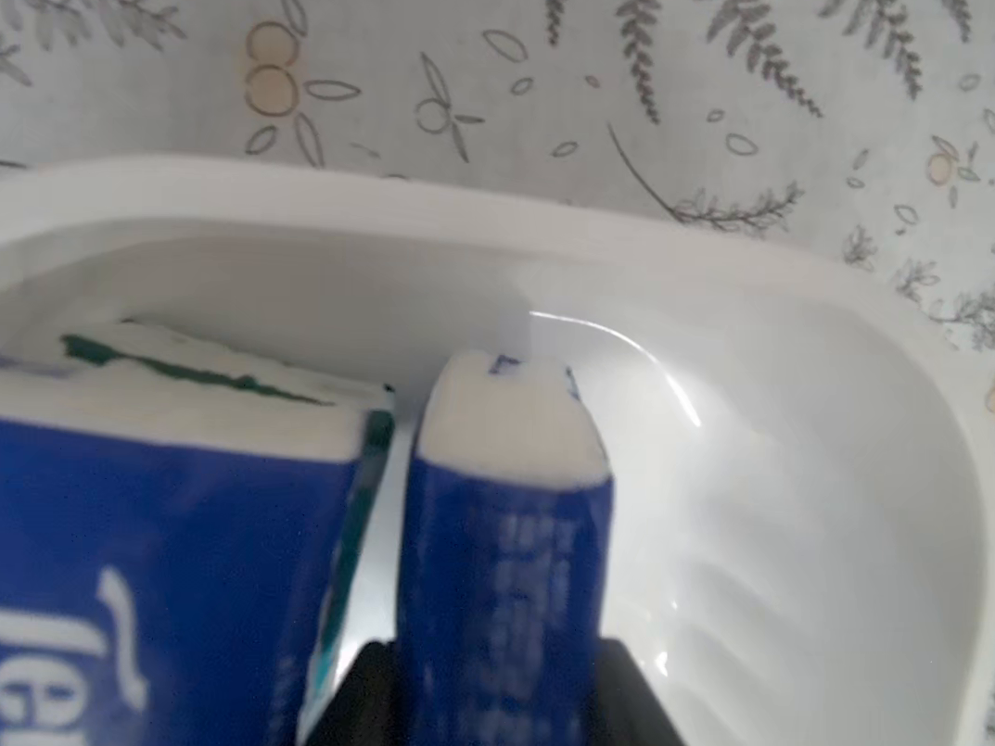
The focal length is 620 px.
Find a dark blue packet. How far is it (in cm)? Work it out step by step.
Position in the image: (503, 533)
Edge pixels: (397, 607), (598, 630)
Size in the image = sqrt((598 - 397)**2 + (630 - 607)**2) = 202 px
Real size ~ 2.5 cm
Distance from the camera = focal length * real size / size in the image = 620 * 2.5 / 202 = 7.7 cm
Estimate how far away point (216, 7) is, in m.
0.116
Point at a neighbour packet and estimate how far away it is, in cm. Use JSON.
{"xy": [109, 533], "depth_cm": 6.5}
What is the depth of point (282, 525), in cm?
7.0
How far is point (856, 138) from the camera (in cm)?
15.3
